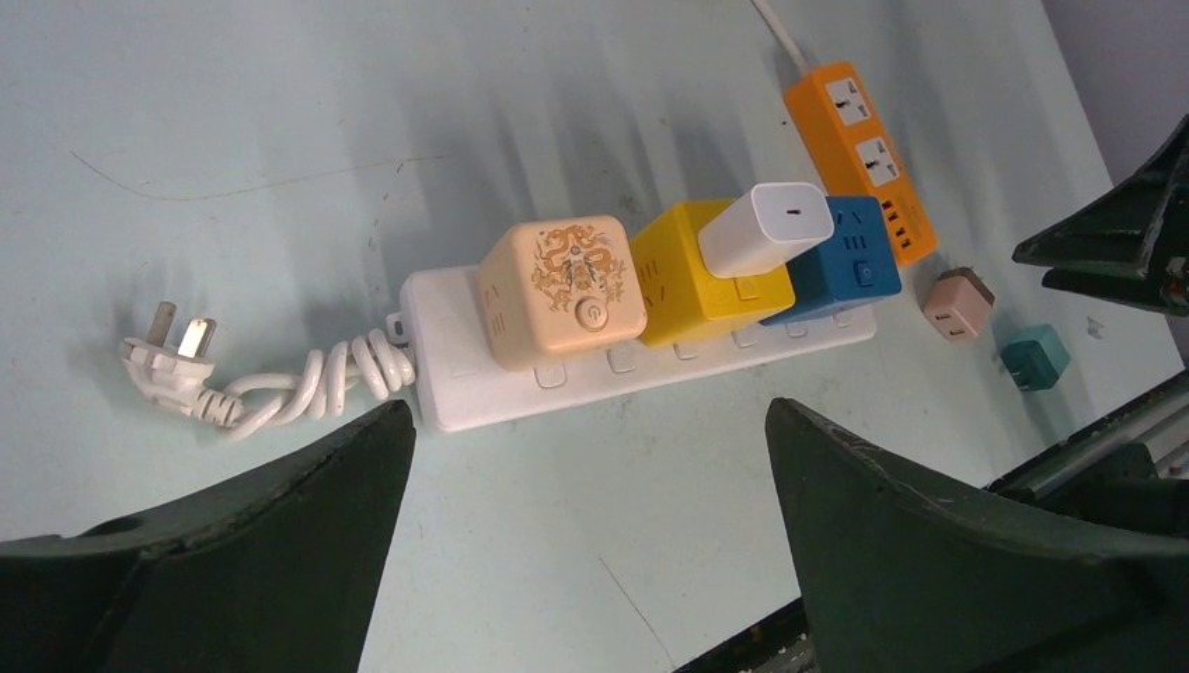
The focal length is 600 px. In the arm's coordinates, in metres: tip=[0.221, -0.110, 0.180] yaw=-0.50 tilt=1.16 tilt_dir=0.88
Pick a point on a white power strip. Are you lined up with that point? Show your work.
White power strip: at (473, 396)
Spot straight below the gripper: (454, 447)
Offset right in the picture ≈ 0.002 m
Offset up in the picture ≈ 0.023 m
Picture right, in the arm's axes = (cos(yaw), sin(yaw)) = (cos(-0.50), sin(-0.50)) = (0.878, -0.479)
Picture up, in the arm's axes = (-sin(yaw), cos(yaw)) = (0.479, 0.878)
Move = offset right * picture right + offset up * picture up = 0.002 * (0.878, -0.479) + 0.023 * (0.479, 0.878) = (0.013, 0.019) m
Goal = tip + move = (0.221, -0.110) + (0.013, 0.019) = (0.234, -0.091) m
Distance to move = sqrt(0.013^2 + 0.019^2) = 0.023 m
Lined up (within 0.02 m)? 0.023 >= 0.02, so no
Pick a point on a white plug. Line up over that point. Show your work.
White plug: at (774, 223)
Spot straight below the gripper: (454, 447)
Offset right in the picture ≈ 0.102 m
Offset up in the picture ≈ 0.086 m
Picture right, in the arm's axes = (cos(yaw), sin(yaw)) = (cos(-0.50), sin(-0.50)) = (0.878, -0.479)
Picture up, in the arm's axes = (-sin(yaw), cos(yaw)) = (0.479, 0.878)
Move = offset right * picture right + offset up * picture up = 0.102 * (0.878, -0.479) + 0.086 * (0.479, 0.878) = (0.131, 0.027) m
Goal = tip + move = (0.221, -0.110) + (0.131, 0.027) = (0.352, -0.083) m
Distance to move = sqrt(0.131^2 + 0.027^2) = 0.134 m
Lined up to begin with (within 0.02 m)? 0.134 >= 0.02, so no
